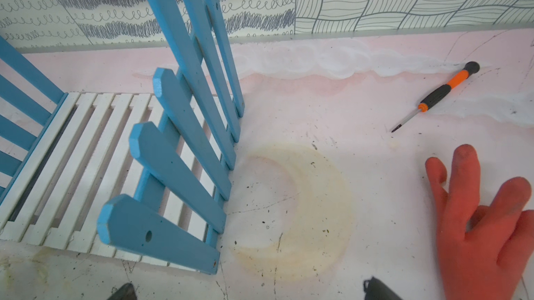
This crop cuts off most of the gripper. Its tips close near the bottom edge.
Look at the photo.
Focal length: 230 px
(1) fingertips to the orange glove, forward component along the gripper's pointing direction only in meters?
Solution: 0.078 metres
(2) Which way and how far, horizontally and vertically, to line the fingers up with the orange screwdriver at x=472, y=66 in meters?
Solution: 0.279 metres to the right; 0.057 metres up
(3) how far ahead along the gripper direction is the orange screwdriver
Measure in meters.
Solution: 0.250 metres
